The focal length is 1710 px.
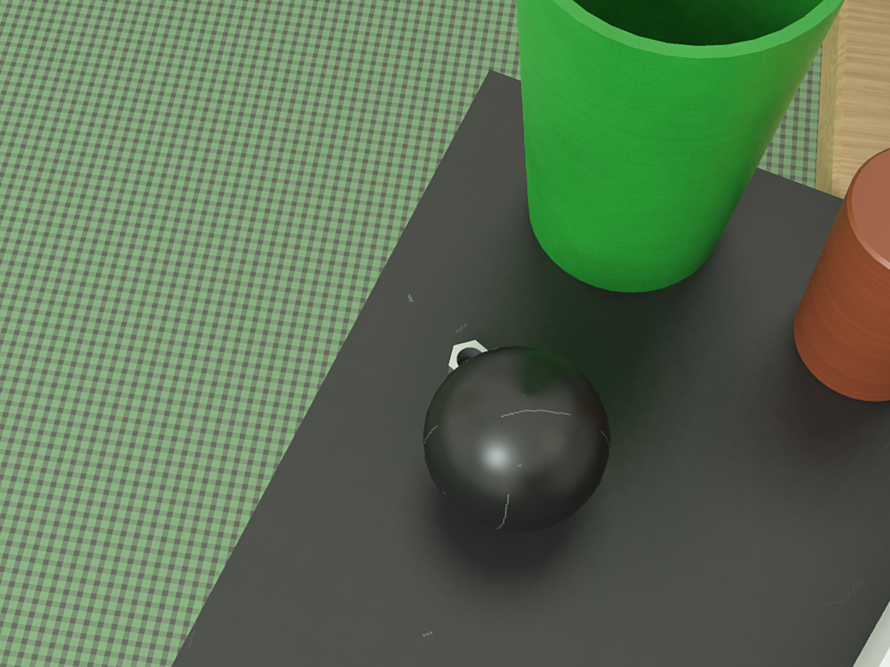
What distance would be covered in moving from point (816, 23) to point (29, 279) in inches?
34.03

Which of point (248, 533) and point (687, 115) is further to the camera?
point (248, 533)

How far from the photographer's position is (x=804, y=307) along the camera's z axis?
0.42m

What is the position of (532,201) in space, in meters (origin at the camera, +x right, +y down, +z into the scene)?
(0.022, -0.033, 0.428)

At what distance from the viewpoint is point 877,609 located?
1.300 feet

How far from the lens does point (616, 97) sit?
351 millimetres

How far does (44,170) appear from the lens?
1.17 m

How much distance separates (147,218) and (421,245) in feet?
2.43

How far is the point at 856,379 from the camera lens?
413 millimetres

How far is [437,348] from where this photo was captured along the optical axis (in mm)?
426

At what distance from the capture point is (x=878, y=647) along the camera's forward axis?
344 millimetres

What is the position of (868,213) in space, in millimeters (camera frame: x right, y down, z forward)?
(93, -26, 376)

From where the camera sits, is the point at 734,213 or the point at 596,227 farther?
the point at 734,213

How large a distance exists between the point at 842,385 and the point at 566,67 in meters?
0.12

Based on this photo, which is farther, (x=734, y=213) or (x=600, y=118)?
(x=734, y=213)

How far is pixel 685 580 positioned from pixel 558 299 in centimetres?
8.0

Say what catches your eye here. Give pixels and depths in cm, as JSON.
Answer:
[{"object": "ball", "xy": [516, 439], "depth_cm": 37.0}]

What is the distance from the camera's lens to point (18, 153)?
3.852 ft
